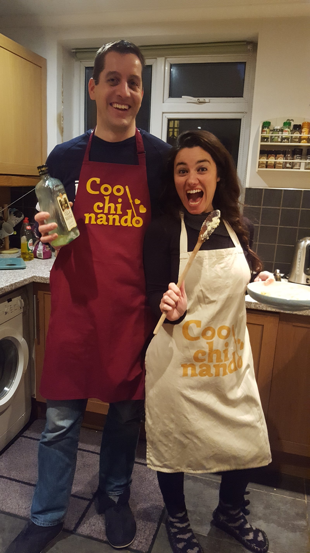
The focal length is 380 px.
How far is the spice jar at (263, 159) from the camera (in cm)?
204.1
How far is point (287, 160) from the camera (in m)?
2.012
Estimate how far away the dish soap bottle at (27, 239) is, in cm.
226.2
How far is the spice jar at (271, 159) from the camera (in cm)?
202.5
